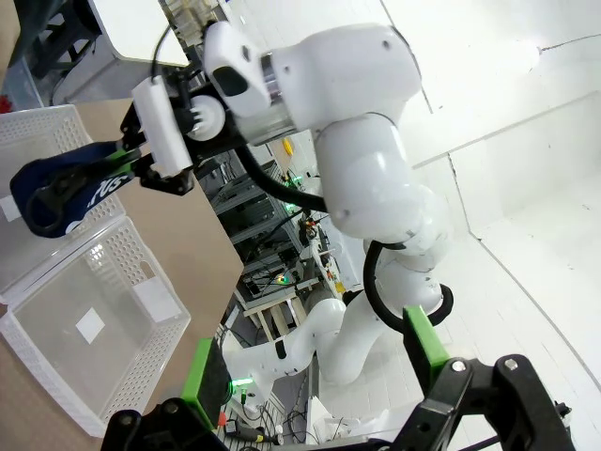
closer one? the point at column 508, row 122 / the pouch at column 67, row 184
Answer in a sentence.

In the depth comparison of the point at column 508, row 122 and the pouch at column 67, row 184, the closer one is the pouch at column 67, row 184.

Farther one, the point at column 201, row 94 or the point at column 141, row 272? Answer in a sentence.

When the point at column 201, row 94 and the point at column 141, row 272 are compared by camera distance, the farther is the point at column 141, row 272.

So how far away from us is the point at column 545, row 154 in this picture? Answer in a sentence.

In this image, the depth of the point at column 545, row 154 is roughly 10.3 feet.

